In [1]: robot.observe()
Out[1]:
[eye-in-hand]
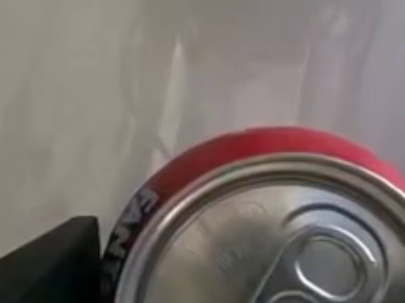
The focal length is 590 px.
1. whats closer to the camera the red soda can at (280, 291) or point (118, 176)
the red soda can at (280, 291)
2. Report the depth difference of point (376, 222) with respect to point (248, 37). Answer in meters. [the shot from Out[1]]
-0.130 metres
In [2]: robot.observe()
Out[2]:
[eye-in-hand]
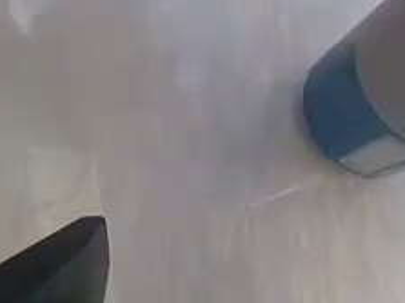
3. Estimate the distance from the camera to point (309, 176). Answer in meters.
0.272 metres
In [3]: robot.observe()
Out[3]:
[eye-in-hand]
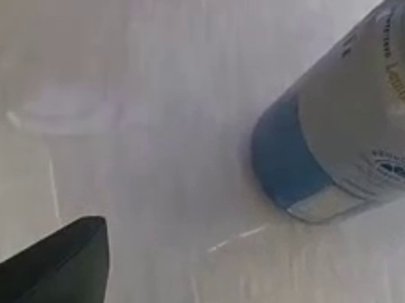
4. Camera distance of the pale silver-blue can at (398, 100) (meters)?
0.178 metres
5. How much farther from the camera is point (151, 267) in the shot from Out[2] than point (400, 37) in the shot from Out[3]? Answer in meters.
0.065 metres
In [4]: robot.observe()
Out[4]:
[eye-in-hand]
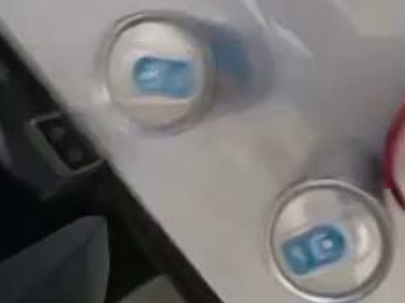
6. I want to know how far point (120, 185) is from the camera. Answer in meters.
0.397 metres
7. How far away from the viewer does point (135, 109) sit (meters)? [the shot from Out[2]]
0.259 metres
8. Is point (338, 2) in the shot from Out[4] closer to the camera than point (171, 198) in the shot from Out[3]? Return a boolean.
false
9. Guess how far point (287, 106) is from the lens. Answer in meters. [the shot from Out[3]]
0.240 metres
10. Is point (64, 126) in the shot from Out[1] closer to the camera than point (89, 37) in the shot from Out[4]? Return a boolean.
true
